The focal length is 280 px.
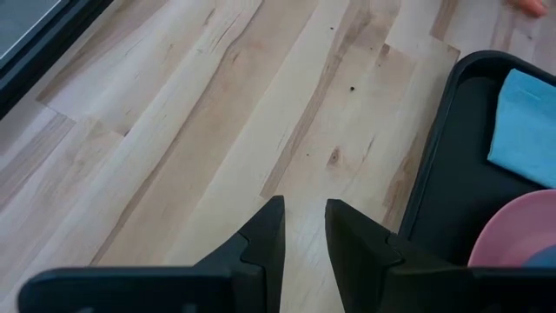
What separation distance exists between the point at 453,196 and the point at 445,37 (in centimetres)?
19.9

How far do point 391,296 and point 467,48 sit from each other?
1.279ft

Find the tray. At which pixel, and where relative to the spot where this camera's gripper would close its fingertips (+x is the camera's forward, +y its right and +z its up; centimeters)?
[439,174], offset (17.8, 15.3, 0.5)

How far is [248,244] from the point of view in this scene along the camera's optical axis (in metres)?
0.067

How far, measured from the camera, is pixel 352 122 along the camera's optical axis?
294mm

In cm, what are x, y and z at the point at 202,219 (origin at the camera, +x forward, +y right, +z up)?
(24.8, -6.8, -5.2)

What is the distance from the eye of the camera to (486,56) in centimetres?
31.5

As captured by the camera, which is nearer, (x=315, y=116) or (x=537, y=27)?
(x=315, y=116)

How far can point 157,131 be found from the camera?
10.36 inches

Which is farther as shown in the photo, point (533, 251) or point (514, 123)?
point (514, 123)

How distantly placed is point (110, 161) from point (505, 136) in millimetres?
399

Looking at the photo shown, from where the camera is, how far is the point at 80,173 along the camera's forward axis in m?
0.244

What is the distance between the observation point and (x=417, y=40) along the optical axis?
33.6 cm

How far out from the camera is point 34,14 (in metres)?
0.267

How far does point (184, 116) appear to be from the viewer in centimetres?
27.1

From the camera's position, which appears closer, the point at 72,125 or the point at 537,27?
the point at 72,125

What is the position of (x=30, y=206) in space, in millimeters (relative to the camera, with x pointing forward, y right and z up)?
(232, -208, -38)

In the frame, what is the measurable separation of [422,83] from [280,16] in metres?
0.180
